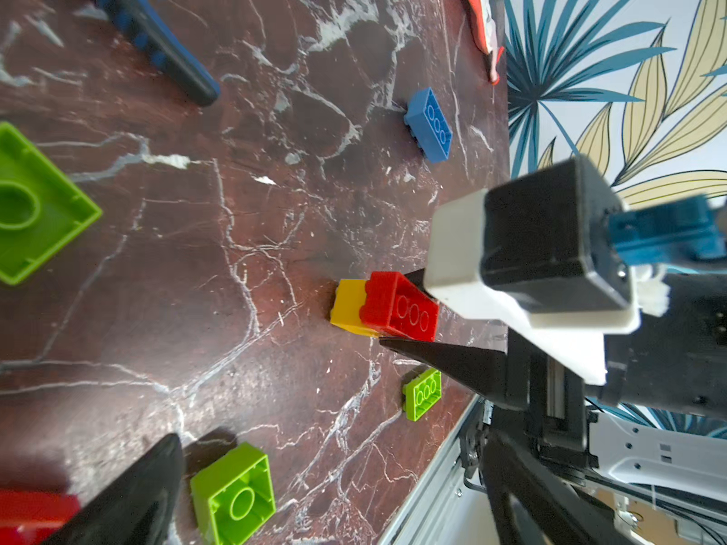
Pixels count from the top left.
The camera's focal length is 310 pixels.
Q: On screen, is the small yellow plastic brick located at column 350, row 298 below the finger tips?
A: no
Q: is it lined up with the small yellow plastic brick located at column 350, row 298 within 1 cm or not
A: no
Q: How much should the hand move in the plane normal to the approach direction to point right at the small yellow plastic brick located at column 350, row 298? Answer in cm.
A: right 1.2 cm, then down 2.4 cm
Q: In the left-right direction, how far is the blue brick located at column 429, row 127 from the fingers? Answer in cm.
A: right 9.5 cm
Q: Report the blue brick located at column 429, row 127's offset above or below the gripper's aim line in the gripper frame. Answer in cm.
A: up 7.0 cm
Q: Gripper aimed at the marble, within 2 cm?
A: no
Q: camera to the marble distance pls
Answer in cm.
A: 18.6 cm
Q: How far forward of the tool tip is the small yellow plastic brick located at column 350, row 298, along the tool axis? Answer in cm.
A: 12.1 cm
